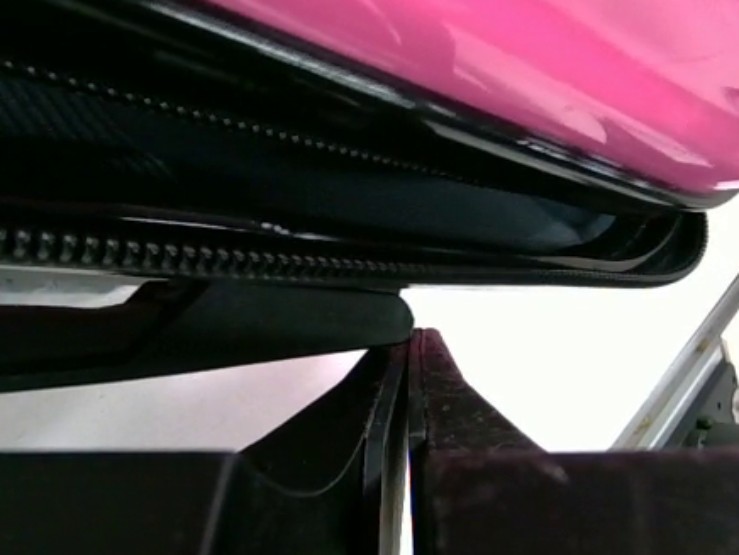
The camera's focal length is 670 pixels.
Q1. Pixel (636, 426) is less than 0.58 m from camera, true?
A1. yes

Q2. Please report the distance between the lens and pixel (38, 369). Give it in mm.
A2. 88 mm

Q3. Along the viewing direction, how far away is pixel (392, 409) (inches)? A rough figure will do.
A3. 4 in

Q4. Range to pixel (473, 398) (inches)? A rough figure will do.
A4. 4 in

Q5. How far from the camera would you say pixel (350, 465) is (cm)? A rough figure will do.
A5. 7 cm

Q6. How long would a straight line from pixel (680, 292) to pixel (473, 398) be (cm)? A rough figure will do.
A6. 42 cm

